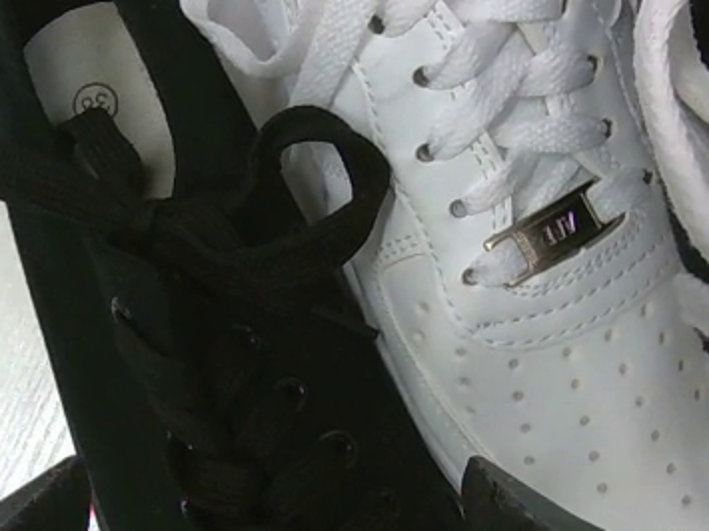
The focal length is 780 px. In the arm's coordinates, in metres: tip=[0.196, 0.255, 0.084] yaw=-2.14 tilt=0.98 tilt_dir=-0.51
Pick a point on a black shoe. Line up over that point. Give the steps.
Black shoe: pixel (274, 504)
Where the gripper would land: (282, 476)
Error right in the picture ≈ -0.002 m
Error up in the picture ≈ -0.006 m
Picture right, in the arm's axes = (cos(yaw), sin(yaw)) = (cos(-2.14), sin(-2.14)) = (-0.539, -0.842)
Picture up, in the arm's axes = (-sin(yaw), cos(yaw)) = (0.842, -0.539)
Move = error right · picture right + error up · picture up = -0.002 · (-0.539, -0.842) + (-0.006) · (0.842, -0.539) = (-0.004, 0.005) m
New position = tip + move = (0.196, 0.255) + (-0.004, 0.005) = (0.192, 0.260) m
Length of the move = √((-0.004)² + 0.005²) = 0.006 m
Lined up before the move (within 0.02 m)? 0.006 < 0.02, so yes
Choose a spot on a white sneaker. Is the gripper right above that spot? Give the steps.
White sneaker: pixel (456, 20)
Where the gripper would land: (282, 476)
Error right in the picture ≈ 0.036 m
Error up in the picture ≈ 0.083 m
Picture right, in the arm's axes = (cos(yaw), sin(yaw)) = (cos(-2.14), sin(-2.14)) = (-0.539, -0.842)
Picture up, in the arm's axes = (-sin(yaw), cos(yaw)) = (0.842, -0.539)
Move = error right · picture right + error up · picture up = 0.036 · (-0.539, -0.842) + 0.083 · (0.842, -0.539) = (0.050, -0.075) m
New position = tip + move = (0.196, 0.255) + (0.050, -0.075) = (0.246, 0.180) m
Length of the move = √(0.050² + (-0.075)²) = 0.090 m
Lined up (within 0.02 m)? 0.090 ≥ 0.02, so no
